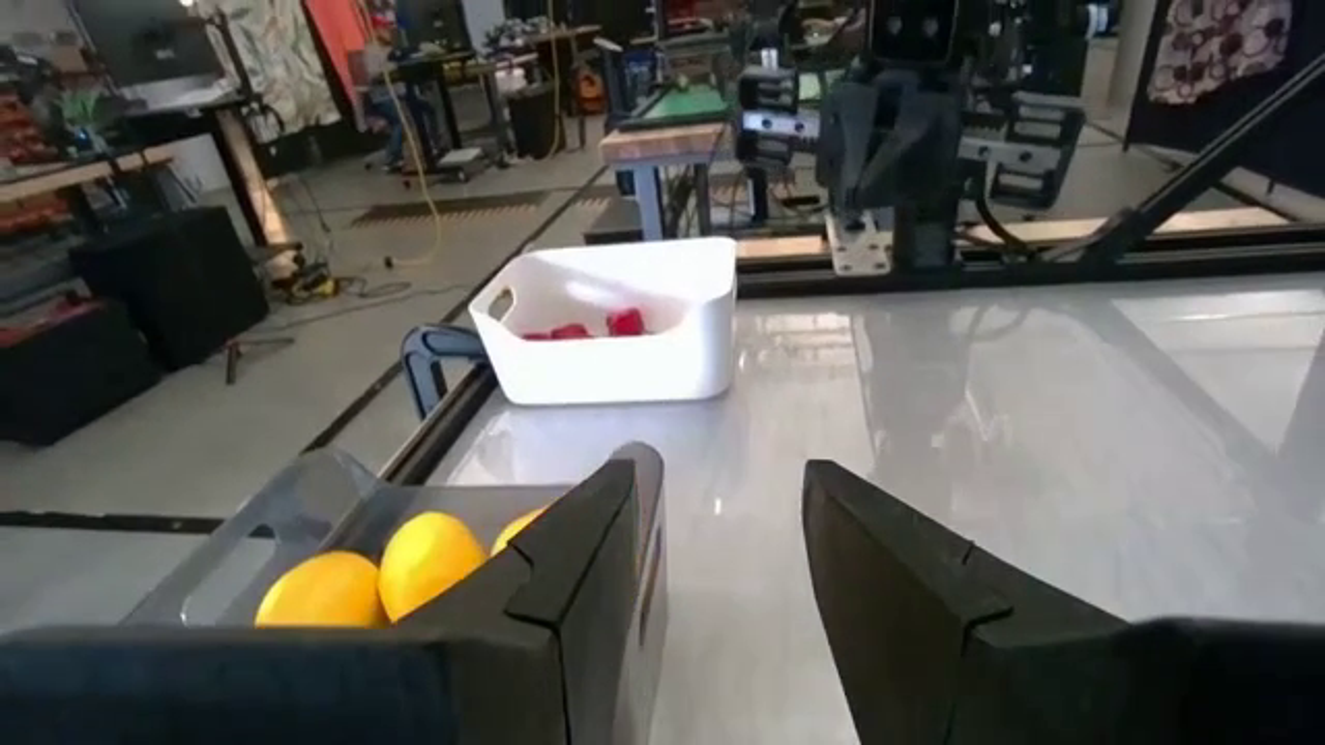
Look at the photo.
how far away is the white basket from the camera in this shot
(Unit: m)

0.571

I'm about to grab the white basket. How wide is it (m)?

0.185

Give me the depth of the yellow lemon located at (324, 592). (Unit: m)

0.294

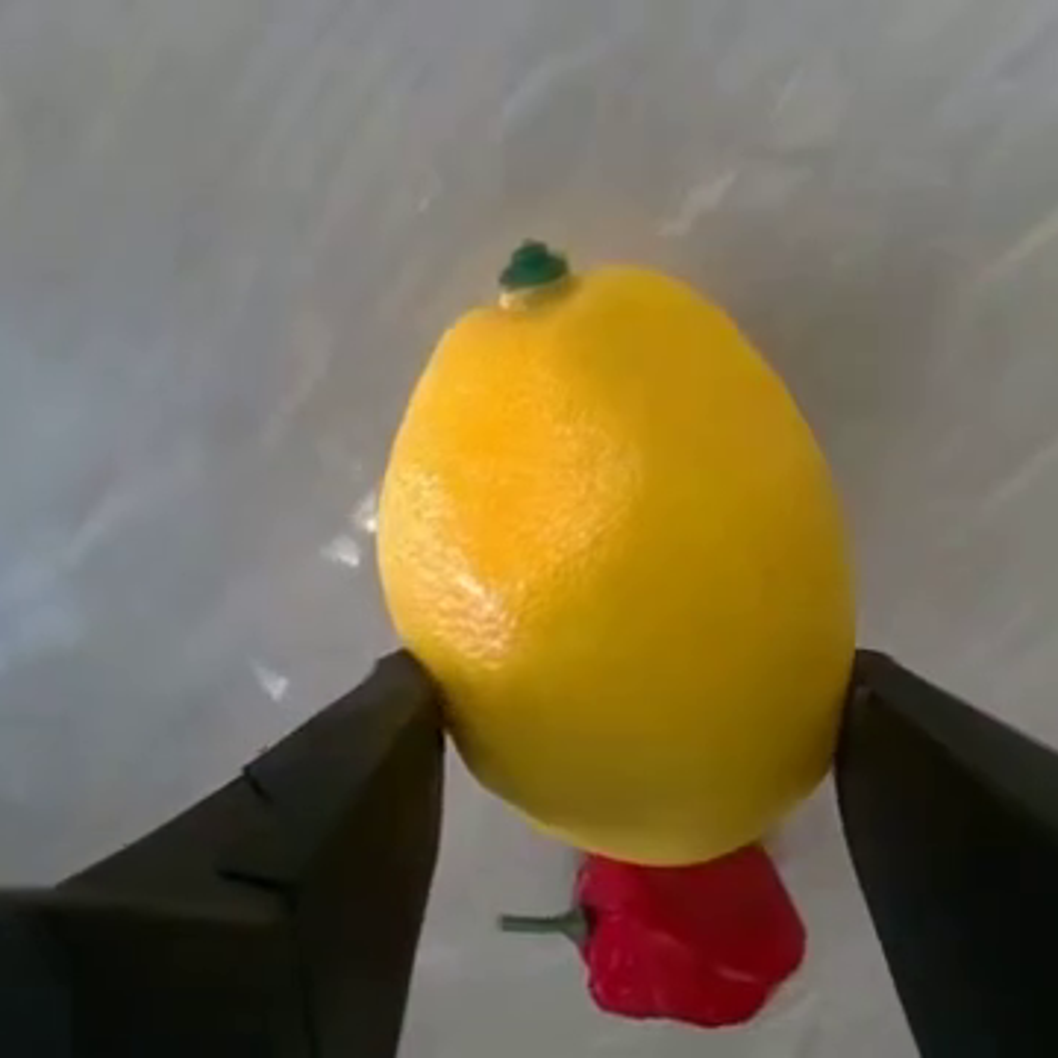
how far away is the pepper located at (683, 930) from the camera in this shot
(Unit: m)

0.141

I'm about to grab the lemon. How wide is it (m)?

0.049

Give me the depth of the lemon. (Unit: m)

0.087

